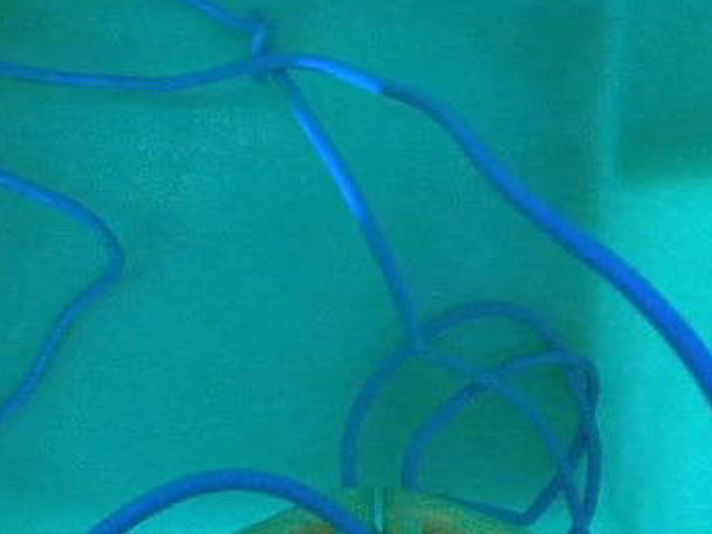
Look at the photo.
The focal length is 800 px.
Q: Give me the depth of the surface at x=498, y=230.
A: 11.4 centimetres.
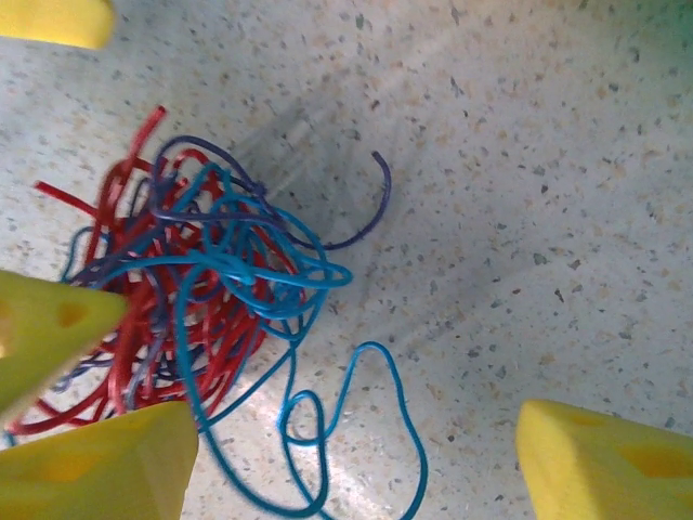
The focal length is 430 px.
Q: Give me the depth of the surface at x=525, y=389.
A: 12.7 centimetres.
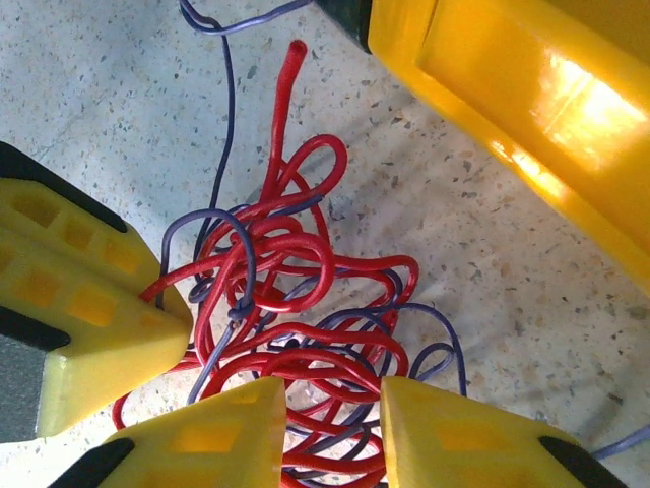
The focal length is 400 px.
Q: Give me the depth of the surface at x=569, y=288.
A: 9.9 centimetres.
